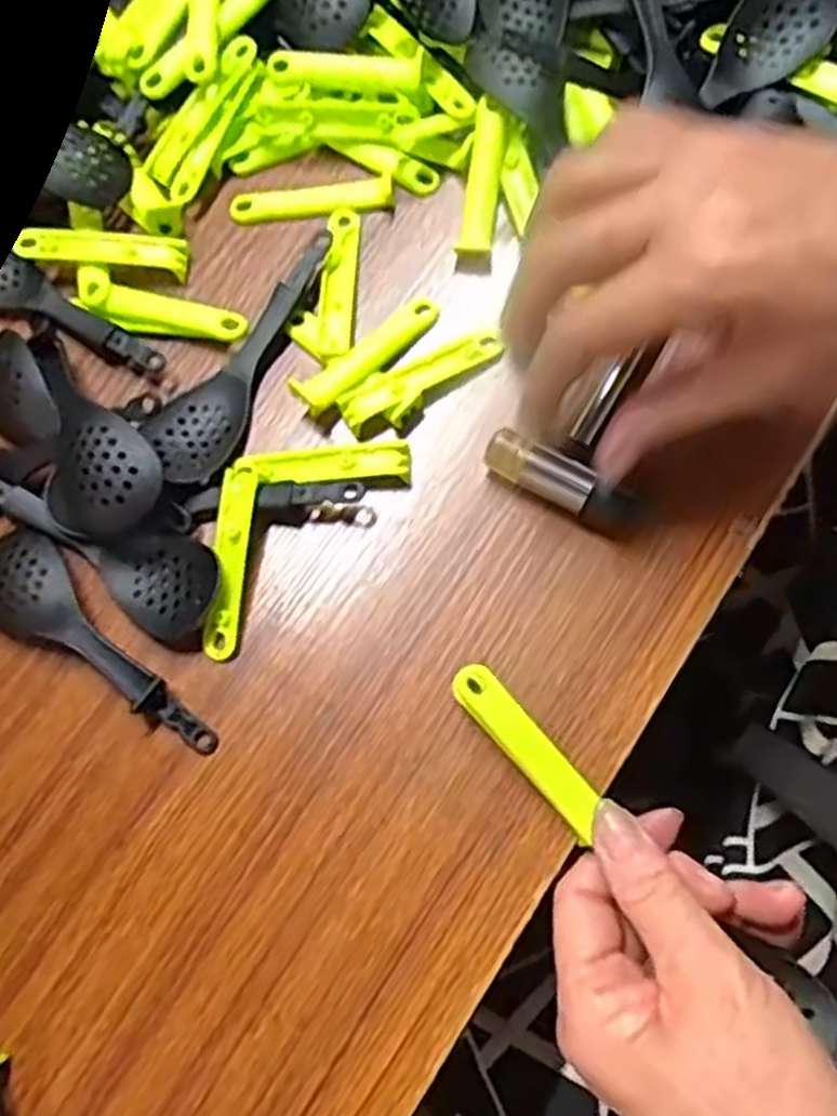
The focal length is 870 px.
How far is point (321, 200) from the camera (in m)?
0.39
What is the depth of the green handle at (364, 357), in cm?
37.2
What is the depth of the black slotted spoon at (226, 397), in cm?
37.8
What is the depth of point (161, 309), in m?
0.38
